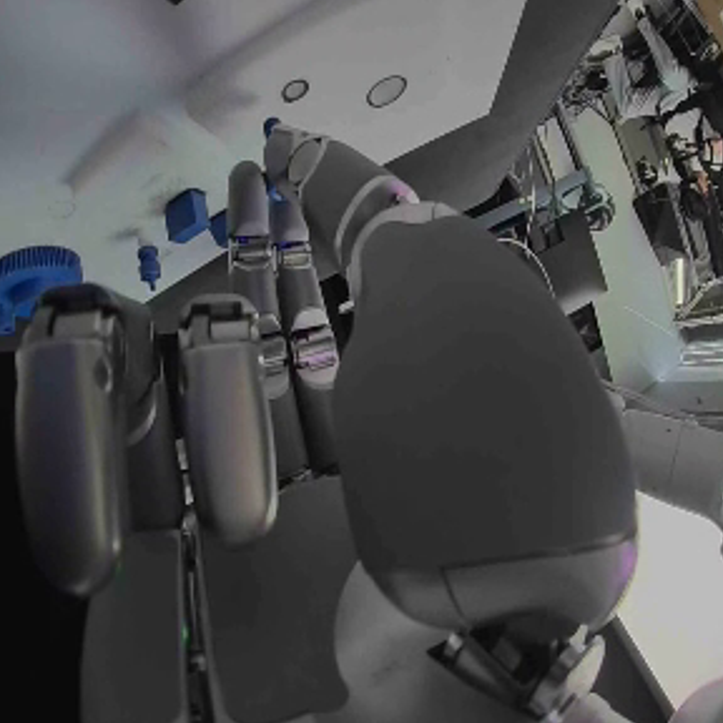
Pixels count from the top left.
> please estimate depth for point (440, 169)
~32.4 cm
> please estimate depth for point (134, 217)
~15.7 cm
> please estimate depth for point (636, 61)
~167.5 cm
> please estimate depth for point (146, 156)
~11.8 cm
